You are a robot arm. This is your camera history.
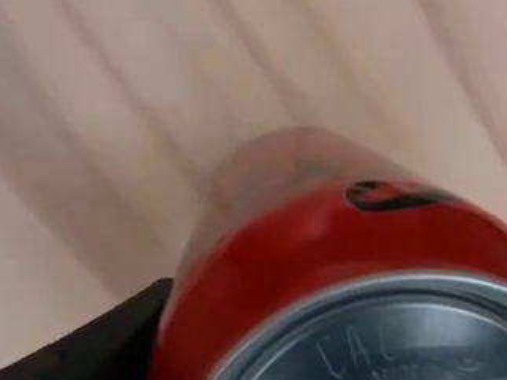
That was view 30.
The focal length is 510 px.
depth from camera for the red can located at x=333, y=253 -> ~0.07 m
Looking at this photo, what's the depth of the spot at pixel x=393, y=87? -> ~0.17 m
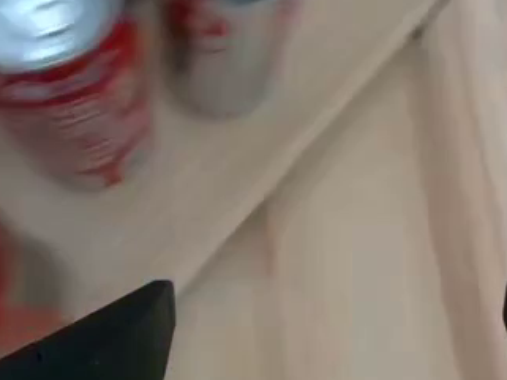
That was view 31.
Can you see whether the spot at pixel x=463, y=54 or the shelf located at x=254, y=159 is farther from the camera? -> the spot at pixel x=463, y=54
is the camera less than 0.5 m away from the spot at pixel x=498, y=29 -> yes
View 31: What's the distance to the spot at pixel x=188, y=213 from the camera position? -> ~0.28 m
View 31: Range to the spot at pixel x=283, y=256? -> ~0.32 m
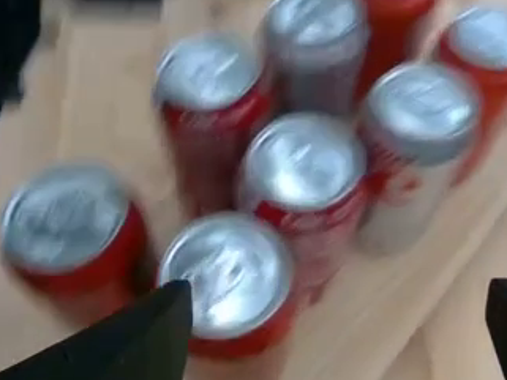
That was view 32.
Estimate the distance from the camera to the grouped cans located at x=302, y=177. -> ~0.24 m
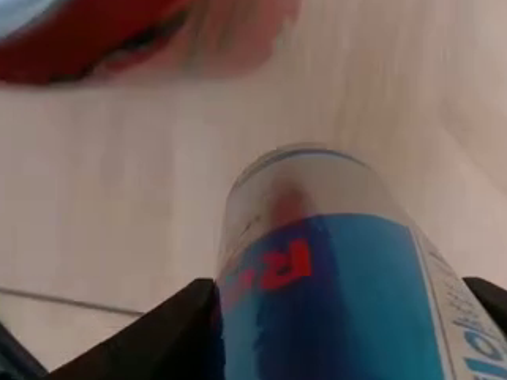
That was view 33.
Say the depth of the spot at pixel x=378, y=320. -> ~0.07 m
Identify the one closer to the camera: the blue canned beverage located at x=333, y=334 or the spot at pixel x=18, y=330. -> the blue canned beverage located at x=333, y=334
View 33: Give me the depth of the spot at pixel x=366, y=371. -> ~0.06 m
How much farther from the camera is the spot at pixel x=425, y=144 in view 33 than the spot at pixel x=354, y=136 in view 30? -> 0.04 m
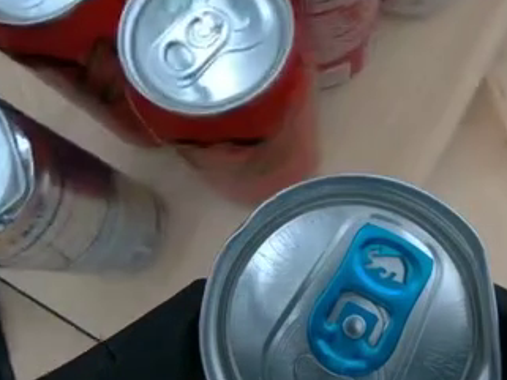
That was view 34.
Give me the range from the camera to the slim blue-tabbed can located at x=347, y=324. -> ~0.09 m
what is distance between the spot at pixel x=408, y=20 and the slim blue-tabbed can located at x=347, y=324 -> ~0.24 m
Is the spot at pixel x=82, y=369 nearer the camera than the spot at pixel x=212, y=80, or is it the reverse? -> the spot at pixel x=82, y=369
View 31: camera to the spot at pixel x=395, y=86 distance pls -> ~0.36 m
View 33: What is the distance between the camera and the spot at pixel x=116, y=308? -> ~0.21 m
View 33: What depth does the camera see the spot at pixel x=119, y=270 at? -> ~0.21 m
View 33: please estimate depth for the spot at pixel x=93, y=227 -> ~0.21 m
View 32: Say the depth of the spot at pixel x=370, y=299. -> ~0.34 m
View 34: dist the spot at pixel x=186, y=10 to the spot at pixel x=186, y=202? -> ~0.13 m
